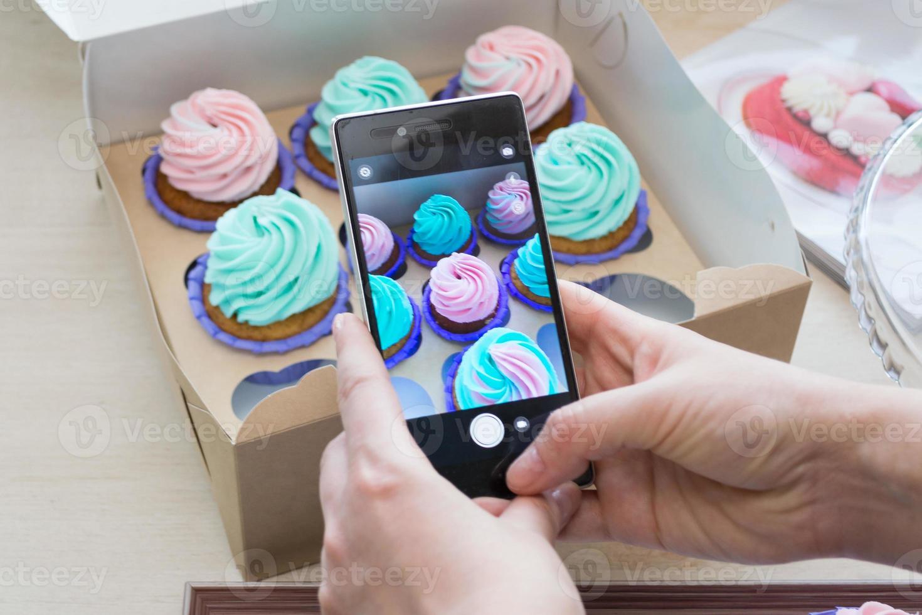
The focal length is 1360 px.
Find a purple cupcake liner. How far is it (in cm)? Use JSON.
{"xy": [253, 344], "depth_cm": 58.4}
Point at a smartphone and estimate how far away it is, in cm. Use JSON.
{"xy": [455, 277], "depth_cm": 51.0}
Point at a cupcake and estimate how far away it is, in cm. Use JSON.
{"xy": [270, 275], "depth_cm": 58.4}
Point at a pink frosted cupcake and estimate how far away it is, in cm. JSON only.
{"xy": [214, 159], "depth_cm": 60.9}
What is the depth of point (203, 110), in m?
0.62
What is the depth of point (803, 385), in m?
0.45
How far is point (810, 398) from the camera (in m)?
0.45
